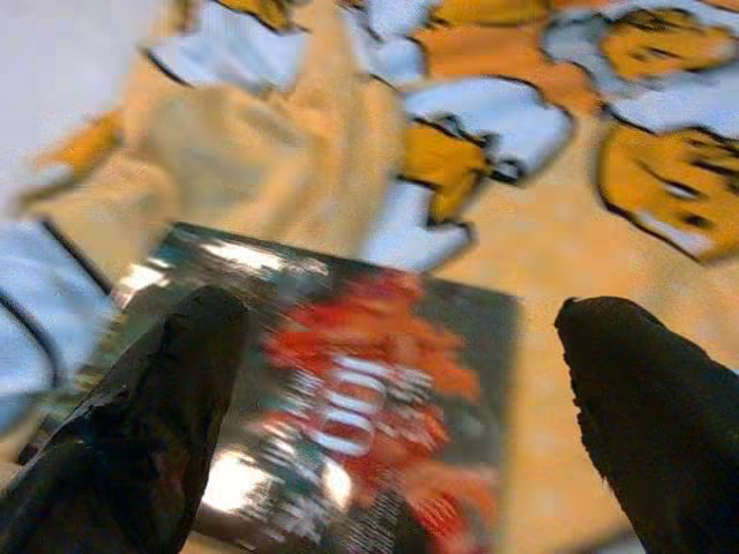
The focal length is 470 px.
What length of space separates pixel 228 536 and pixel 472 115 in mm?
292

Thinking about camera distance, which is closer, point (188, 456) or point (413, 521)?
point (188, 456)

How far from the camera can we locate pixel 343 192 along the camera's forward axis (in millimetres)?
272

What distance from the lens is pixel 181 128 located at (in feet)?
0.878

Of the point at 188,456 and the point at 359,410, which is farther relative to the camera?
the point at 359,410

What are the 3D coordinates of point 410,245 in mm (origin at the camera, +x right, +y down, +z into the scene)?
(23, -17, 266)

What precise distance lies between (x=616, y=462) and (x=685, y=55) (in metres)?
0.424

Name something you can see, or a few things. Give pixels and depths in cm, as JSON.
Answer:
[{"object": "book", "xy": [348, 417], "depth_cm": 19.9}]

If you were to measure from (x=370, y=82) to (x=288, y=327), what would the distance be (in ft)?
0.609

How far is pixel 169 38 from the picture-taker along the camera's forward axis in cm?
35.2

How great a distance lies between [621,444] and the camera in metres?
0.079

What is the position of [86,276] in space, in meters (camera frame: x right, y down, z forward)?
(-0.149, 0.000, 0.246)

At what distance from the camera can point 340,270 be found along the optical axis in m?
0.246

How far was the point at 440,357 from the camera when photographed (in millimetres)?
214

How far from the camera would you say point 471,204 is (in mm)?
280

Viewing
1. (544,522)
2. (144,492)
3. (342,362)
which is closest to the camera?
(144,492)

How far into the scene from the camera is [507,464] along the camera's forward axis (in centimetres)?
18.3

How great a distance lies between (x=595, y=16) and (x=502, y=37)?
9.9 cm
